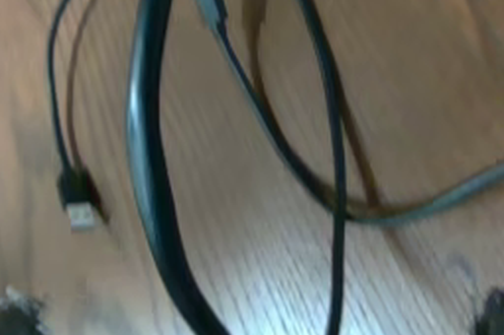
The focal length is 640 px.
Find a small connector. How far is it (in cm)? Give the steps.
Position in the image: (79, 198)
Opposite edges: (70, 170), (90, 228)
Size in pixels = √((90 - 70)² + (228 - 170)²) = 61 px
Physical size ≈ 3.1 cm
Distance = focal length × physical size / size in pixels = 640 × 3.1 / 61 = 32.5 cm
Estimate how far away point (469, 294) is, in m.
0.229
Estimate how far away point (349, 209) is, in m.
0.257
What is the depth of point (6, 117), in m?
0.370
